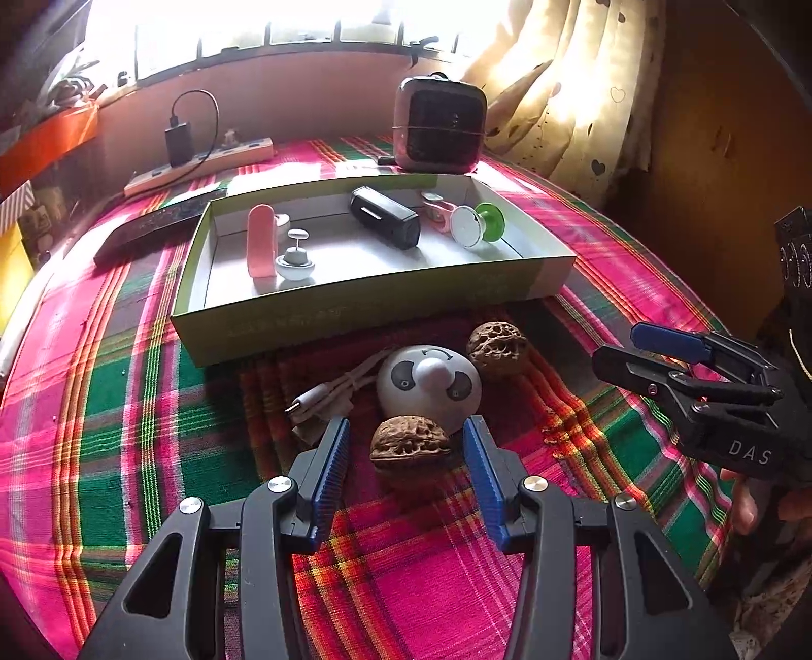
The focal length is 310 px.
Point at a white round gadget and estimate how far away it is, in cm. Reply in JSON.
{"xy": [429, 389], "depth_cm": 12.5}
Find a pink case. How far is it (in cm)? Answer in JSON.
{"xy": [262, 249], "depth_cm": 17.4}
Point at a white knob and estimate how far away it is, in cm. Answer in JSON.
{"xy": [295, 264], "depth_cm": 17.5}
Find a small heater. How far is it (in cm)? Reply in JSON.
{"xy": [439, 130], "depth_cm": 31.8}
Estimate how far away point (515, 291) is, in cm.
18.8
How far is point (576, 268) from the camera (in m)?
0.25
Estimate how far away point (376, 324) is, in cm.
16.2
